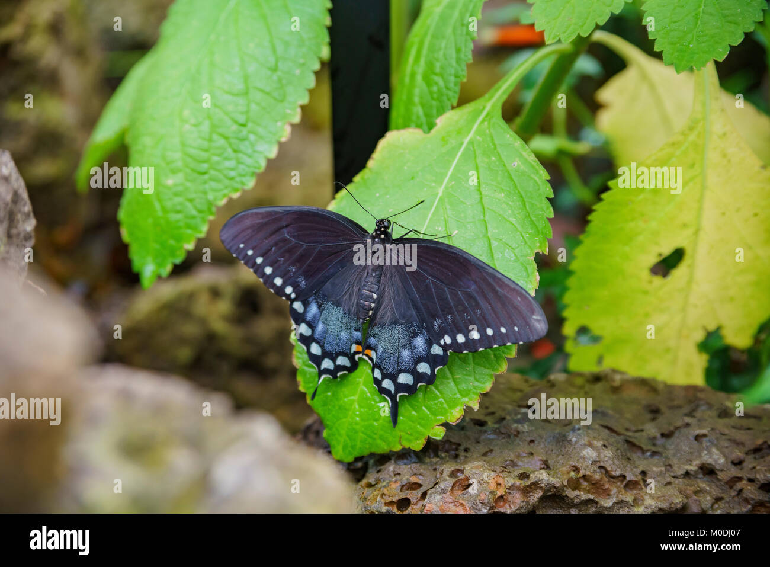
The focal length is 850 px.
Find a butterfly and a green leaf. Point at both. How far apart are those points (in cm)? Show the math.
Butterfly: pixel (379, 295), depth ≈ 24.9 cm
Green leaf: pixel (483, 233), depth ≈ 24.3 cm
Difference in the image plane ≈ 3.5 cm
Depth difference = 24.9 - 24.3 = 0.6 cm
Distance = √(difference in the image plane² + depth difference²) = √(3.5² + 0.6²) = 3.6 cm
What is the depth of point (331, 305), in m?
0.256
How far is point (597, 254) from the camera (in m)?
0.272
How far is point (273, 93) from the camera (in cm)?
26.7
